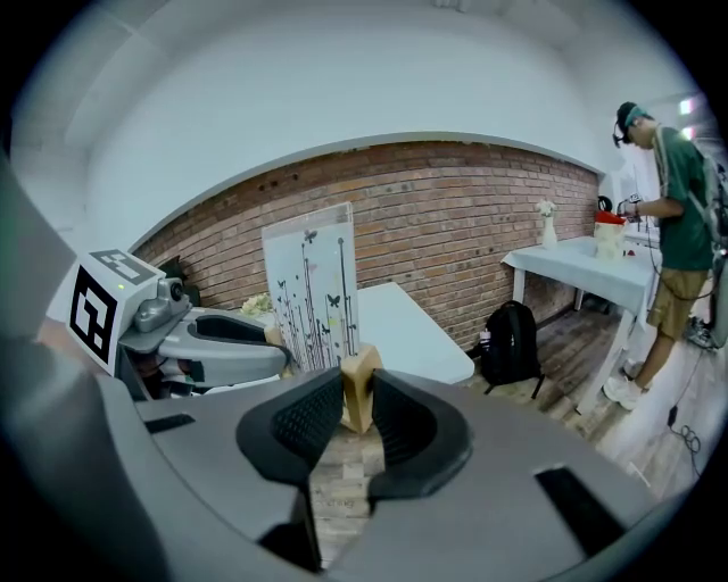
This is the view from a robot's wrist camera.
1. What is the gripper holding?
The gripper is holding a light wooden block attached to a clear decorated panel.
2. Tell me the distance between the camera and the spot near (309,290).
Roughly 106 mm
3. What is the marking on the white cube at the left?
A black-and-white square fiducial marker
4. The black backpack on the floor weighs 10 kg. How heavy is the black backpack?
The black backpack weighs 10 kg.
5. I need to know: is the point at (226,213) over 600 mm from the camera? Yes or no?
Yes
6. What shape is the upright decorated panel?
Rectangular
